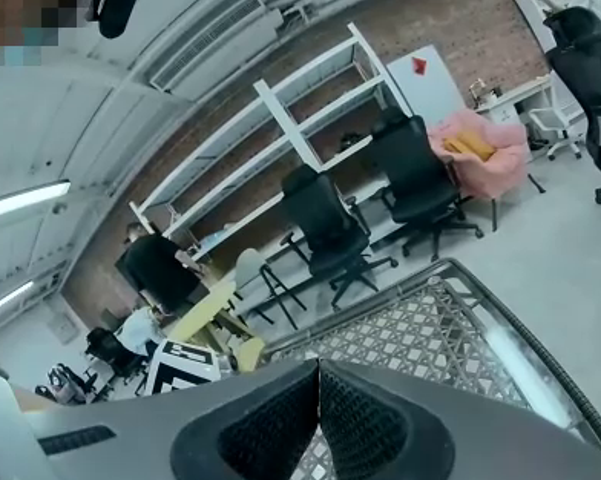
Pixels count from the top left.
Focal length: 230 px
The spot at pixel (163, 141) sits 2.8 m from the camera.
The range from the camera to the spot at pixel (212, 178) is 2.9 m.
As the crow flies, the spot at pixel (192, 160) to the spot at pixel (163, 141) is 1.1 m.
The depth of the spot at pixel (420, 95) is 1.7 m.
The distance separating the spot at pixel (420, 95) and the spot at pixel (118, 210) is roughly 4.3 m.
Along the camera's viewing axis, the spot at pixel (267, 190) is 2.8 m out.
